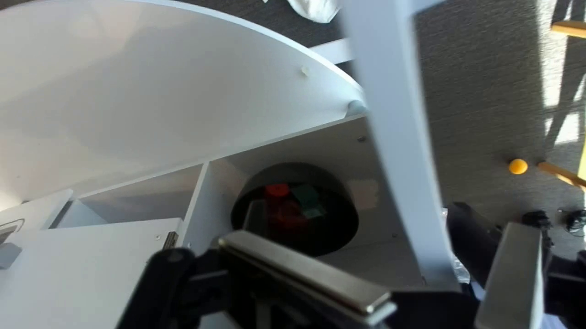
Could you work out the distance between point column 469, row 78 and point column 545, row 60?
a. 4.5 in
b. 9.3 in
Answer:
b.
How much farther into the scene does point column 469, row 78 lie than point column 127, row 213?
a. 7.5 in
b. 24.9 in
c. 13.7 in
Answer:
b.
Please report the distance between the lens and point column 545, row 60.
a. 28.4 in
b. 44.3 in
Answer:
b.
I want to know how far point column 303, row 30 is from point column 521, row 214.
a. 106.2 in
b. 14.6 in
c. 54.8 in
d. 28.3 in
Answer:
c.
